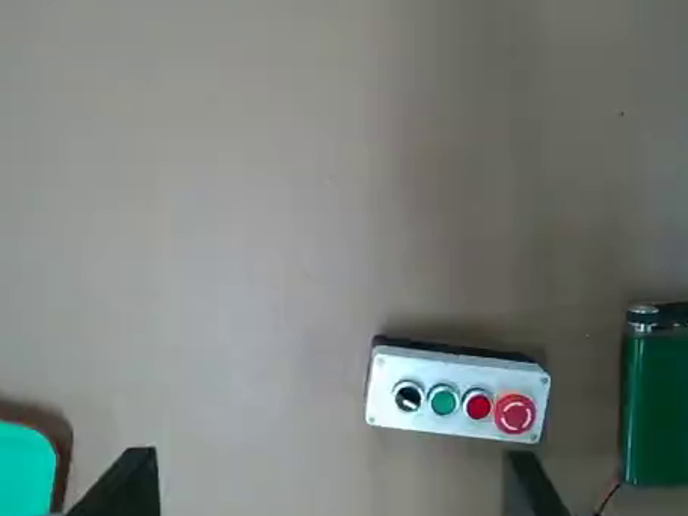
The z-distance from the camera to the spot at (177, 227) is 60.0 cm.
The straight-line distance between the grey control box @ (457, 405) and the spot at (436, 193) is 20.9 cm.
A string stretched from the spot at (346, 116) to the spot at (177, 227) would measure 20.3 cm.
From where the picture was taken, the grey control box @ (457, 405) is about 54.0 cm away.
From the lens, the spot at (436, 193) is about 59.2 cm away.
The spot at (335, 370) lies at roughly 61.6 cm from the camera.
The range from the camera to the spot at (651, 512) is 63.1 cm.
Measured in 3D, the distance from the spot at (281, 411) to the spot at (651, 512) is 42.7 cm.
